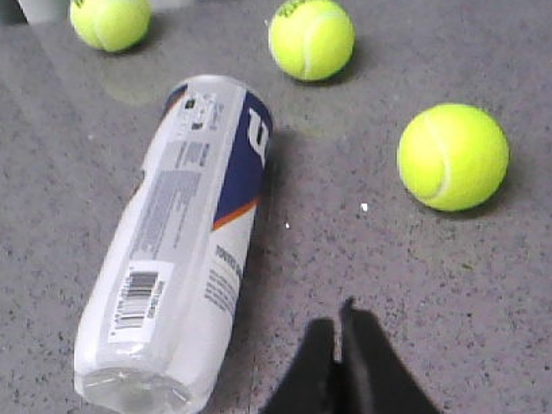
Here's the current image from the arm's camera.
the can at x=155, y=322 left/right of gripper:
left
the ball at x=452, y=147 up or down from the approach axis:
down
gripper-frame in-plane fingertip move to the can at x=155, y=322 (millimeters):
left: 84 / down: 98
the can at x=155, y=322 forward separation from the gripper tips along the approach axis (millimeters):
169
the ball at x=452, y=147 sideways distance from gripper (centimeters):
right: 6.8
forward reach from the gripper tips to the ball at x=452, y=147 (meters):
0.261
